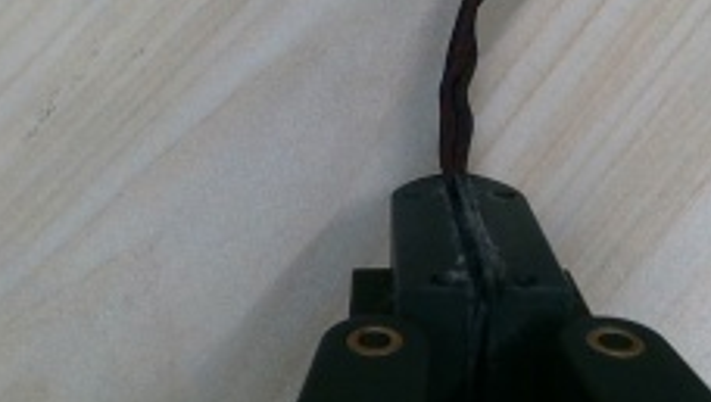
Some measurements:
Compute the depth of point (x=107, y=269) in camera coordinates.
120 millimeters.

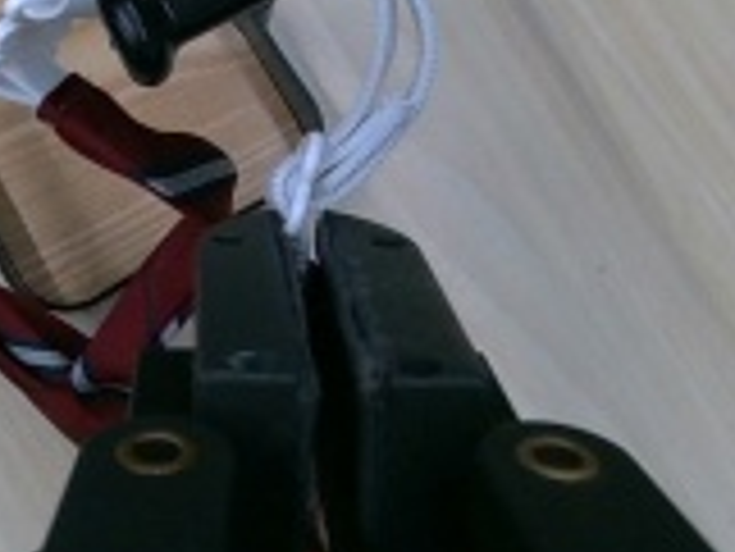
Compute the depth of point (x=696, y=116) in camera coordinates.
335 millimeters.

